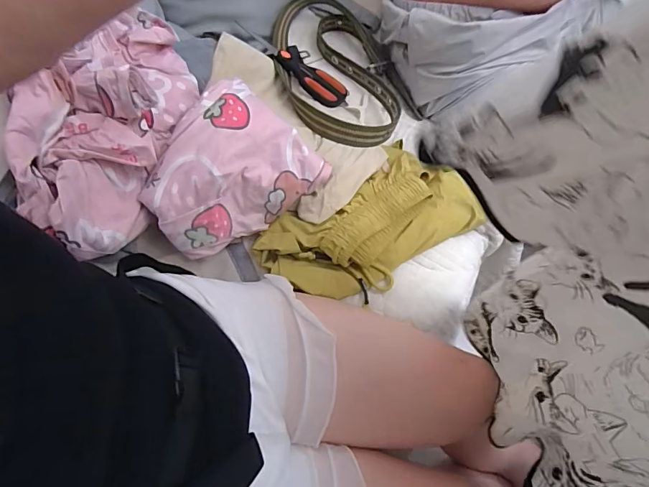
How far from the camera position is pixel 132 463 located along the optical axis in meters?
0.332

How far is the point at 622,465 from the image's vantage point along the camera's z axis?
1.092 ft

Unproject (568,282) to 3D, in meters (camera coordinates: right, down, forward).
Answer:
(0.207, 0.033, 0.362)

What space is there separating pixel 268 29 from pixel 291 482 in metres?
0.695

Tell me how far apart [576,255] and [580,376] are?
0.320 ft

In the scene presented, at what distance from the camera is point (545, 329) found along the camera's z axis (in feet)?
1.386

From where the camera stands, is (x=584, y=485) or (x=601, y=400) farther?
(x=584, y=485)

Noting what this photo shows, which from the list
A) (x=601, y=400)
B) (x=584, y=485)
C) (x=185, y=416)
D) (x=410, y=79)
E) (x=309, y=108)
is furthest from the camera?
(x=410, y=79)

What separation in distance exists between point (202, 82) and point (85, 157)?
0.668 ft

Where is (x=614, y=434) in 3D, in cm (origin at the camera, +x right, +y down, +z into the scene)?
(21.8, 14.3, 32.0)

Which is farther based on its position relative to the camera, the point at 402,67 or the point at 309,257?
the point at 402,67

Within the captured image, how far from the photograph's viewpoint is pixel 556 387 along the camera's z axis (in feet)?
1.208

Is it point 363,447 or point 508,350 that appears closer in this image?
point 508,350

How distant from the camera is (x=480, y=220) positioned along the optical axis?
62.8cm

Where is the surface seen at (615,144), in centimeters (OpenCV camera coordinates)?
(18.5, -6.3, 27.1)

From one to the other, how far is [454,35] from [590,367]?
1.608ft

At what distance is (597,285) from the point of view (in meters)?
0.343

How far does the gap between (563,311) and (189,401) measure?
0.343 metres

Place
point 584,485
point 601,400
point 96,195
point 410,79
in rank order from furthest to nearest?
point 410,79, point 96,195, point 584,485, point 601,400

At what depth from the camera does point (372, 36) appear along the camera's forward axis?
80.2cm

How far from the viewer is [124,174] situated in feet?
1.820

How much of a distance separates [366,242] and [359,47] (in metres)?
0.417

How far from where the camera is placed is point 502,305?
0.454 metres
